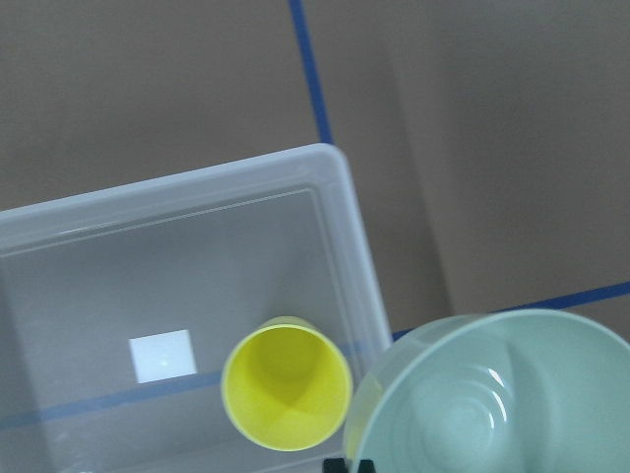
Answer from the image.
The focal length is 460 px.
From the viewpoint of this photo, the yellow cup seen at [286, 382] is 354mm away.
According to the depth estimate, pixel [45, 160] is 360mm from the camera.
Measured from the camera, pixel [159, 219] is 365mm away.
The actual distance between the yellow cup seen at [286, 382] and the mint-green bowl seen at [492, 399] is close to 181mm.
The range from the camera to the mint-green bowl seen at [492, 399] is 210mm.
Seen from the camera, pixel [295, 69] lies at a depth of 368mm.
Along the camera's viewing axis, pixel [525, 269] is 383mm out.
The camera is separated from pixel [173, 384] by 370mm.
